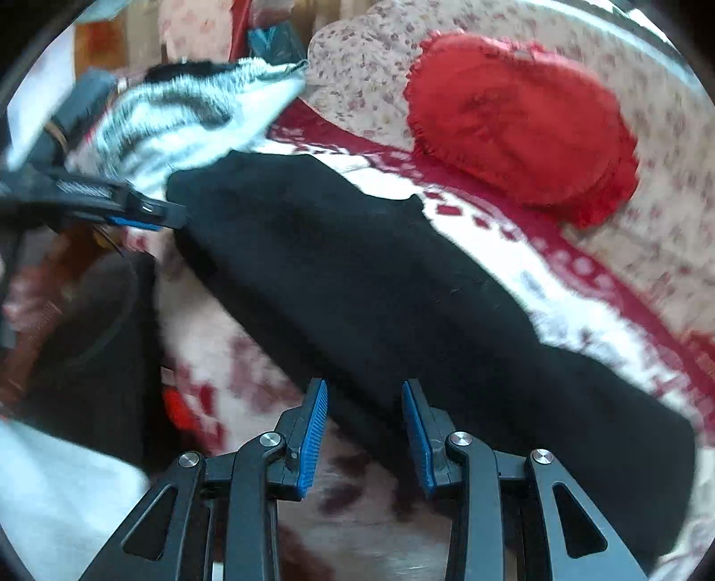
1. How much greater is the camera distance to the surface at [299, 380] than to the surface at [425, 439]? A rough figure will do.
6 centimetres
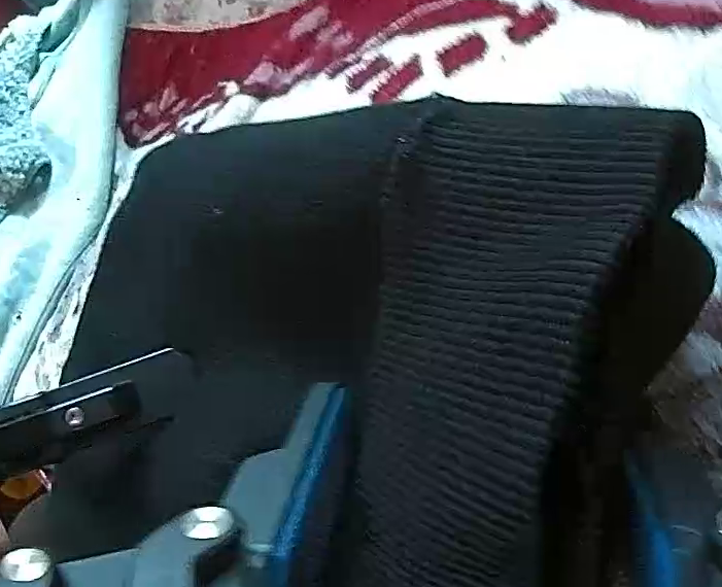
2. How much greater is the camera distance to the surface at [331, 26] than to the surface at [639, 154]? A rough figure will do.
26 centimetres
